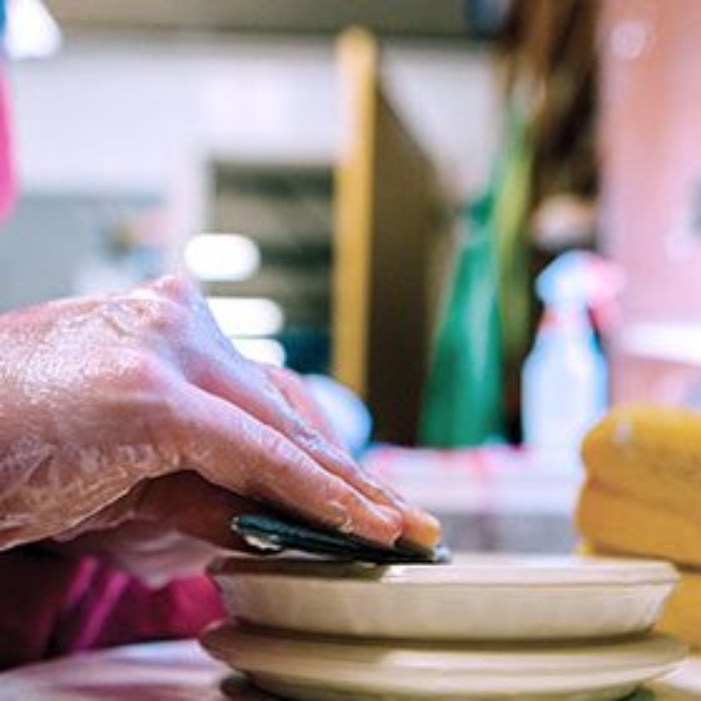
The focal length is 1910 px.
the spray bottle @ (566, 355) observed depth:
2.04 m.
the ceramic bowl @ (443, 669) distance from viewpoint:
0.65 m.
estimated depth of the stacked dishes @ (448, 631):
0.66 m.
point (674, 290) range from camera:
1.99 m.
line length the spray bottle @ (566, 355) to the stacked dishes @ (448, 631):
1.39 m.
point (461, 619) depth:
0.66 m.
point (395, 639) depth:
0.67 m.
